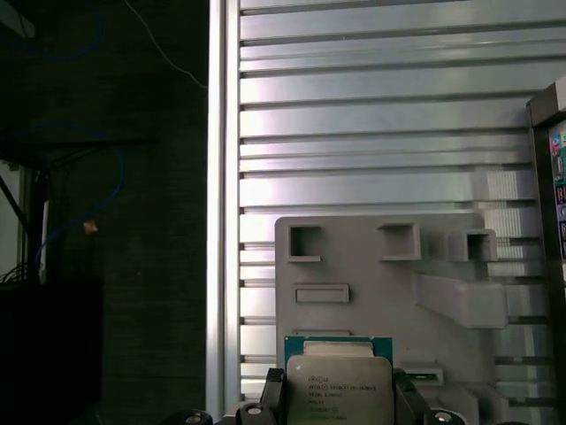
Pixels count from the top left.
Q: Distance to pixel (110, 200) exceeds distance to pixel (355, 363) by how much? Round it.
A: The extra depth of pixel (110, 200) over pixel (355, 363) is 1.2 metres.
Q: I need to know: is the cpu at (340, 388) over 0.2 metres from the camera?
A: no
Q: How far back from the lens is pixel (60, 177)? Round it.
A: Measured from the camera, pixel (60, 177) is 1.4 metres away.
Q: i need the depth for pixel (147, 103)
Round it.
A: The camera's distance to pixel (147, 103) comes out to 1.4 metres.
Q: Kindly provide the distance between the cpu at (340, 388) and pixel (81, 208). Round it.
A: The distance from the cpu at (340, 388) to pixel (81, 208) is 1.5 metres.
Q: What's the distance to pixel (81, 208) from the camera position? Round it.
A: Along the camera's viewing axis, pixel (81, 208) is 1.3 metres out.
